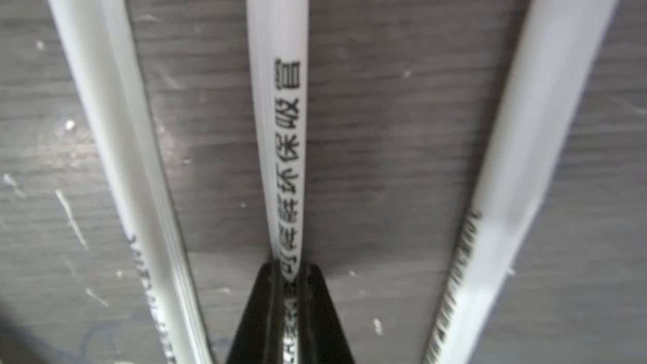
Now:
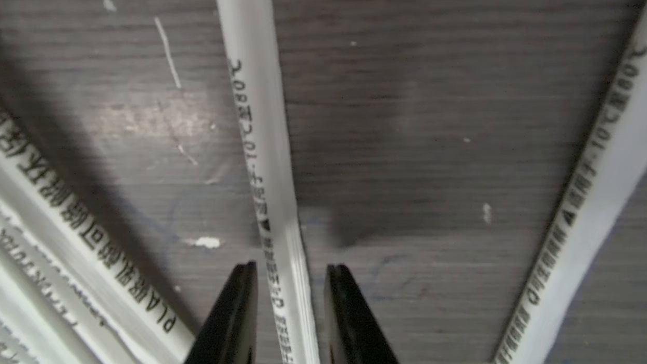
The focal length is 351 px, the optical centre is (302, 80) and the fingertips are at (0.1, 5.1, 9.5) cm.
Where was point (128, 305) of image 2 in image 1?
out of view
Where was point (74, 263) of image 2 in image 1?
out of view
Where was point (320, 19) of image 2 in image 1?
[212, 188]
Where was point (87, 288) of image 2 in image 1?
out of view
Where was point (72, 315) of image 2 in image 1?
out of view
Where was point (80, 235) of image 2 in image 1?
out of view
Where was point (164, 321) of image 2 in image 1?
out of view
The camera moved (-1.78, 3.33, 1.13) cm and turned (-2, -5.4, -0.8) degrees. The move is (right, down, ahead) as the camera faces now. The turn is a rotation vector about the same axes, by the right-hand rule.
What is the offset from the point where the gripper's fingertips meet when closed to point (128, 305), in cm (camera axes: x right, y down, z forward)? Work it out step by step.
In image 1: out of view, so can't triangulate
Estimated depth ≈ 10.7 cm
Right of the camera ≈ -5.3 cm
Down from the camera ≈ 6.4 cm
From the fingertips = (right, down, depth) − fingertips = (-5.3, 6.4, 10.7) − (0.1, 5.1, 9.5) = (-5.4, 1.3, 1.2) cm
Between the fingers? no
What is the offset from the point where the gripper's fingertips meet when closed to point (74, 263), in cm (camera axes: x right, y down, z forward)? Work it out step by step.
In image 1: out of view, so can't triangulate
Estimated depth ≈ 10.0 cm
Right of the camera ≈ -6.5 cm
Down from the camera ≈ 4.9 cm
From the fingertips = (right, down, depth) − fingertips = (-6.5, 4.9, 10.0) − (0.1, 5.1, 9.5) = (-6.6, -0.2, 0.5) cm
Between the fingers? no
